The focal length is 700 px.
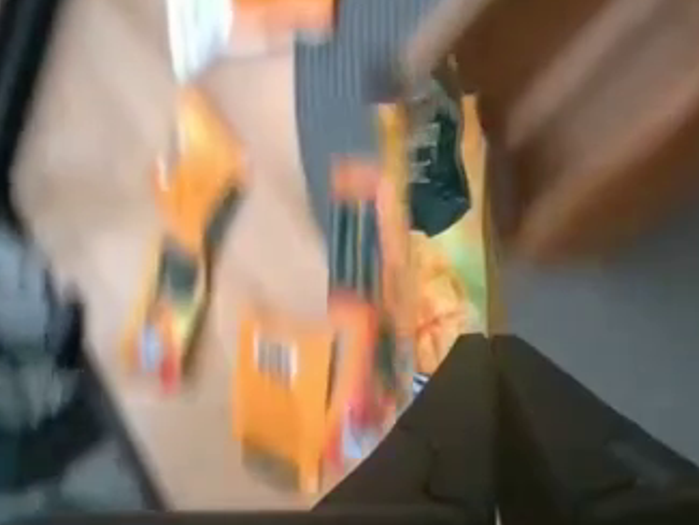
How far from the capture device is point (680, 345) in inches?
7.87

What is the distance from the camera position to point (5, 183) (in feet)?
1.98

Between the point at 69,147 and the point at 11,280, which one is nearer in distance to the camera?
the point at 69,147

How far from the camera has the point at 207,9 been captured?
1.256 ft

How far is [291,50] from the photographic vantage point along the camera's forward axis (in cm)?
33.8

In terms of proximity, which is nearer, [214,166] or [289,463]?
[289,463]

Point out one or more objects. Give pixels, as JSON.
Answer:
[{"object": "held sachet", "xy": [435, 248]}]

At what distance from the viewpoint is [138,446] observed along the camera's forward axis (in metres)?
0.44

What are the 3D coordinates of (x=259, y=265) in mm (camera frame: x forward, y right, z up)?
(355, -43, -1)

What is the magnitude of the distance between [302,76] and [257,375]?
145mm

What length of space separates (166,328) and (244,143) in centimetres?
12.2

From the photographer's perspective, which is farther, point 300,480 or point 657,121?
point 300,480

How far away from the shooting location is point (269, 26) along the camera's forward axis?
346 millimetres

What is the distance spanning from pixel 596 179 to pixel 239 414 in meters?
0.24

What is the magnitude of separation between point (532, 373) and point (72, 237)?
1.575 feet

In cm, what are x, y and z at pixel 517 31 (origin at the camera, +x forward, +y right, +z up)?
(21.4, 5.3, 7.3)

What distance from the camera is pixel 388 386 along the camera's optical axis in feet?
0.93

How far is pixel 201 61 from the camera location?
0.40 m
